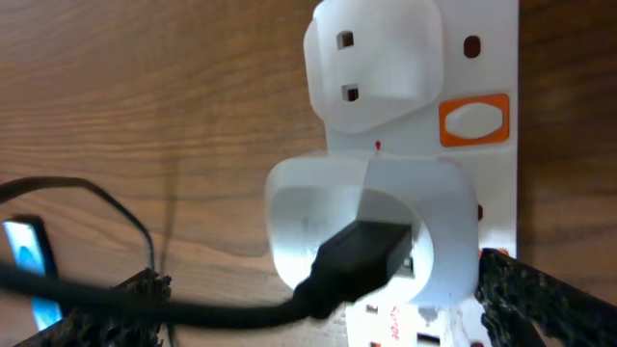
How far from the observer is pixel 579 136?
10.7 cm

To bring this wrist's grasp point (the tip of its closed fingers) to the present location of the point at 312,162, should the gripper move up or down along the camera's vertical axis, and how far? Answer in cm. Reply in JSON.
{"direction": "up", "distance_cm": 3.8}

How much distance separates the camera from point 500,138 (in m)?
0.10

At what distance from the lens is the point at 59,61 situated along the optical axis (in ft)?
0.78

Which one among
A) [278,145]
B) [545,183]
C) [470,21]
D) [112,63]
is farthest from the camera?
[112,63]

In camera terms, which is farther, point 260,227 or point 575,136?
point 260,227

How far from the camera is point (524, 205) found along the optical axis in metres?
0.12

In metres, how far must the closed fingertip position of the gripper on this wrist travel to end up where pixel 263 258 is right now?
0.10

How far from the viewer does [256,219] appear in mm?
183

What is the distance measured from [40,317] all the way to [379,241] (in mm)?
455

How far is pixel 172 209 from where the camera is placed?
0.22 m

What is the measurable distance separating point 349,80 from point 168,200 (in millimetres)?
162

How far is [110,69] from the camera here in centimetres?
21.3

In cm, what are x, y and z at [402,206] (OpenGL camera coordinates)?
(2.5, -0.9, -8.0)

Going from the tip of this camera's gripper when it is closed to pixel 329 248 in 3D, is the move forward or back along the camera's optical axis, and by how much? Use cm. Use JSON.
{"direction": "back", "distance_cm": 2.5}

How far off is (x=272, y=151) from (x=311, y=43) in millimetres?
68

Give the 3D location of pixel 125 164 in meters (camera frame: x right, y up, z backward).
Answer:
(-0.132, 0.006, -0.229)

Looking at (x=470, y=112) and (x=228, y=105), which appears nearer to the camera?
(x=470, y=112)

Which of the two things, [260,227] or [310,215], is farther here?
[260,227]

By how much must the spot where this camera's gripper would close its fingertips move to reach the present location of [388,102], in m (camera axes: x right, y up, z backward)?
(0.028, 0.058, -0.009)

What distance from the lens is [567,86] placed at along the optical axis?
10.5 cm

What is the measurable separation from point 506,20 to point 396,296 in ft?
0.29

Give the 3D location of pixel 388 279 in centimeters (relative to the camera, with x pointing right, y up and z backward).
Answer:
(1.7, -2.2, -6.5)

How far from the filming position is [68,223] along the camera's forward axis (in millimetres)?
290

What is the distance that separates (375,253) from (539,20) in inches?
4.00

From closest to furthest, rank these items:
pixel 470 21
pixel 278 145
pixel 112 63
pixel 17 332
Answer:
pixel 470 21, pixel 278 145, pixel 112 63, pixel 17 332

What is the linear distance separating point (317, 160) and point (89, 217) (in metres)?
0.26
